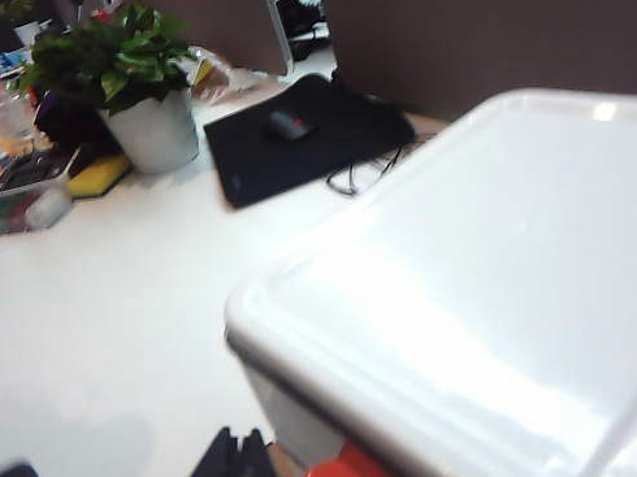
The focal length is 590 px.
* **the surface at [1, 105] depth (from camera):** 50 inches
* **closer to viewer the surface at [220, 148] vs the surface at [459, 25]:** the surface at [459, 25]
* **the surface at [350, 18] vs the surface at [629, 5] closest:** the surface at [629, 5]
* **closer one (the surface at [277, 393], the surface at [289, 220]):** the surface at [277, 393]
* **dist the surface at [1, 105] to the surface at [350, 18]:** 32 inches
